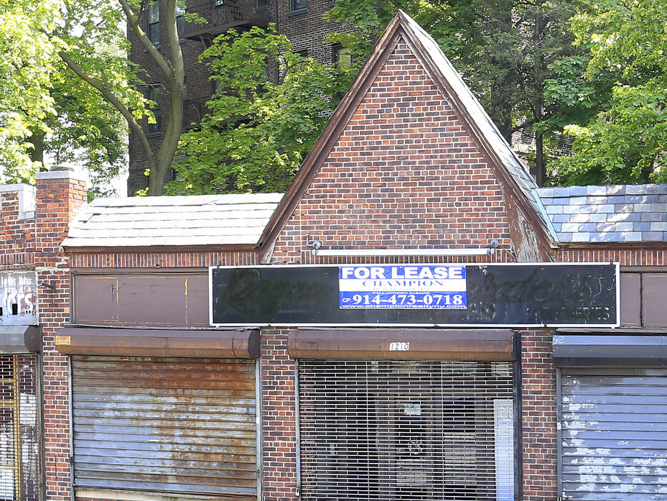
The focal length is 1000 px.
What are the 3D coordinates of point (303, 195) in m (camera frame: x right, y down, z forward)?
(-0.41, -0.75, 13.97)

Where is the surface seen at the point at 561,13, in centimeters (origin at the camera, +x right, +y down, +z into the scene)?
(518, -536, 2265)

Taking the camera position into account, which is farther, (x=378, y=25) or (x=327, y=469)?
(x=378, y=25)

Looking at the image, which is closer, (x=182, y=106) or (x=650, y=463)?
(x=650, y=463)

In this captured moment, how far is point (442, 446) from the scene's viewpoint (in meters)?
13.4

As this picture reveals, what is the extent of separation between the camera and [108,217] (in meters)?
15.5

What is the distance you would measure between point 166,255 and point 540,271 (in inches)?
209

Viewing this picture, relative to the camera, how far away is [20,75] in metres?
22.5

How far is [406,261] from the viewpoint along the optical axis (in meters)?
13.6

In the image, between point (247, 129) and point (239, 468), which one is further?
point (247, 129)

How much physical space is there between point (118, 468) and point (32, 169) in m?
9.41

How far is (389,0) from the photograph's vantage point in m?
24.8

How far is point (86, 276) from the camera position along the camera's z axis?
15074 millimetres

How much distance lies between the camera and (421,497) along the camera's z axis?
44.1ft

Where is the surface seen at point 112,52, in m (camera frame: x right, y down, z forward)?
(-6.71, -6.03, 31.25)

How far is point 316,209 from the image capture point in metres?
13.9

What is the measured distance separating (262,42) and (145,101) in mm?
3744

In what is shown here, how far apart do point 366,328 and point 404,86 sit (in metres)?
3.31

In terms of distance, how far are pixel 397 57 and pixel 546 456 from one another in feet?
18.7

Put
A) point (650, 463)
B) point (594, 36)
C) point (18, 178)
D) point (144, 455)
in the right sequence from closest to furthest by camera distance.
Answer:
point (650, 463), point (144, 455), point (594, 36), point (18, 178)

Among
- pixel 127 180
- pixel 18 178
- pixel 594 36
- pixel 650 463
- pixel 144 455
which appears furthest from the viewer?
pixel 127 180

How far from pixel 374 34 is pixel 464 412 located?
14.1 m

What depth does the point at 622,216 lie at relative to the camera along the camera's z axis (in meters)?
12.9
